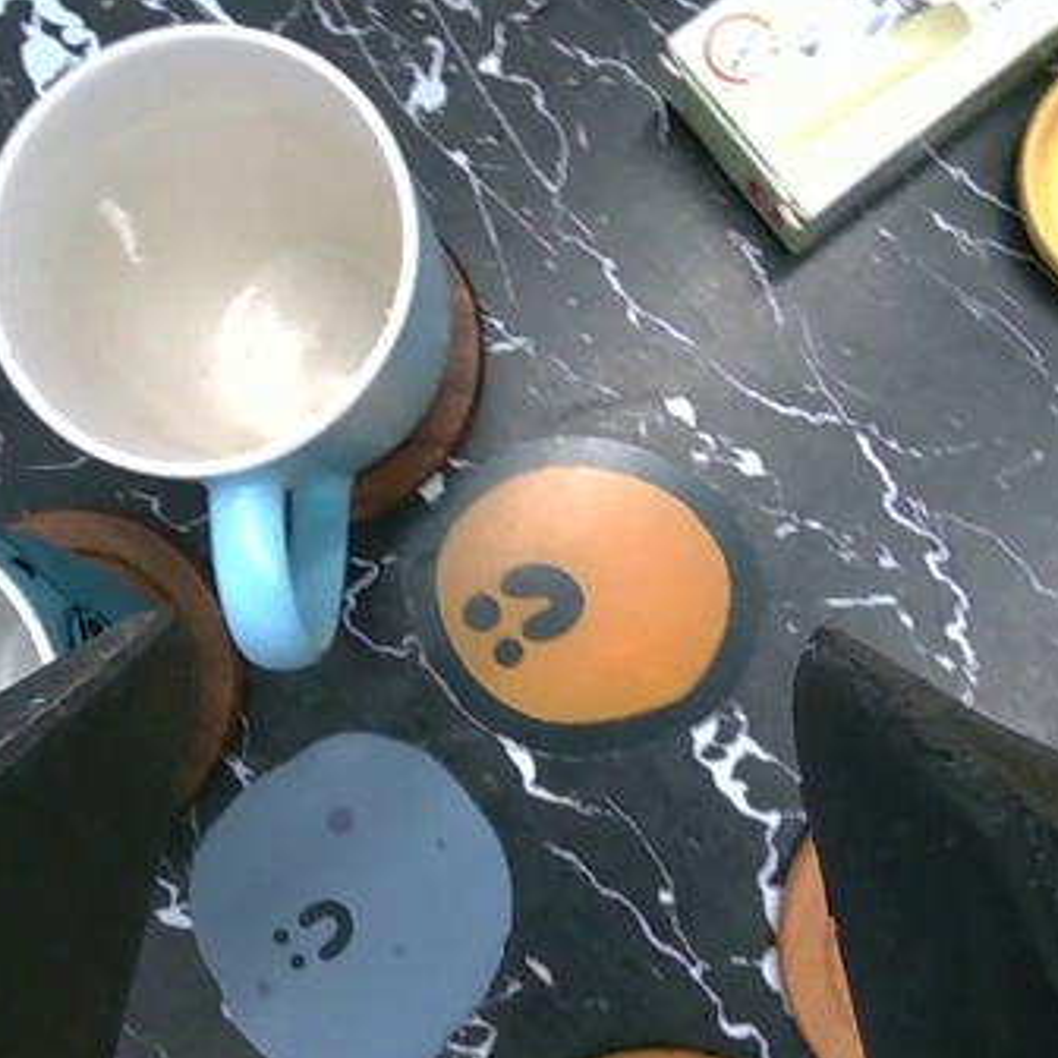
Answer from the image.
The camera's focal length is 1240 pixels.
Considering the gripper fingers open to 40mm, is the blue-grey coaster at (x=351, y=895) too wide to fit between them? Yes
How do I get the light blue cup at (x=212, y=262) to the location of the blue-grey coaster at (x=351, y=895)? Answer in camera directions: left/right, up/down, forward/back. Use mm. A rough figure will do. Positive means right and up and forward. (+31, -158, +19)
